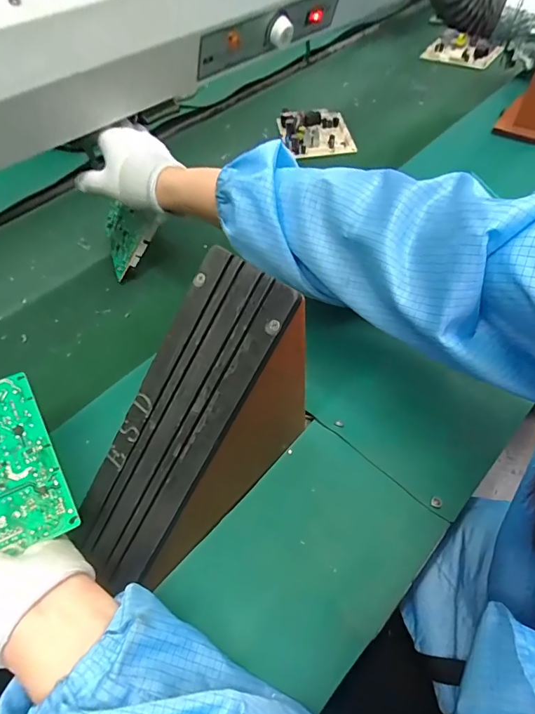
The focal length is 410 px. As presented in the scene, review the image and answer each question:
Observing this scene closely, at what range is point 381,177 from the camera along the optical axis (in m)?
0.338

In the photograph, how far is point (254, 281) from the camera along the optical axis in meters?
0.265

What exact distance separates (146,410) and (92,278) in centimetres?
35.1

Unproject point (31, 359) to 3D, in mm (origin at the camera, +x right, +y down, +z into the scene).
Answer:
(-269, 7, 480)

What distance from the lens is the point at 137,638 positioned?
223mm

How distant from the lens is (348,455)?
36.9 cm

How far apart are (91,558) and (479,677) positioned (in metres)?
0.273

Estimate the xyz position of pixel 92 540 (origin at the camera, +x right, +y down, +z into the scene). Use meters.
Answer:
(-0.128, 0.136, 0.290)

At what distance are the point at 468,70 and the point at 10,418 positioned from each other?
1041mm

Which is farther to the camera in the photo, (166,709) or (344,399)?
(344,399)

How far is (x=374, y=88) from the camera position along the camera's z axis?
34.43 inches

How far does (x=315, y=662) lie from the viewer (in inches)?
10.58

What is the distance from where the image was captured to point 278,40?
0.539 meters

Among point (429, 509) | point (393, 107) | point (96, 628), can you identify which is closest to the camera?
point (96, 628)

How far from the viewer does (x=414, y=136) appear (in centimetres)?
88.8

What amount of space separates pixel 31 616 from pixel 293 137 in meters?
0.736

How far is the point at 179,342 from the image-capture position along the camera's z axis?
287 mm

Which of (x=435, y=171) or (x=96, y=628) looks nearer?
(x=96, y=628)

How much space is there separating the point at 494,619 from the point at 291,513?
0.166 m

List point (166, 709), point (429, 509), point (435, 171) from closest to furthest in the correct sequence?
point (166, 709) → point (429, 509) → point (435, 171)

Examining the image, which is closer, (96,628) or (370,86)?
(96,628)

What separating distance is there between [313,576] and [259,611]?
0.050m

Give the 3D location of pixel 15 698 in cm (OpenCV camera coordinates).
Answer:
(-14.4, 19.6, 21.5)
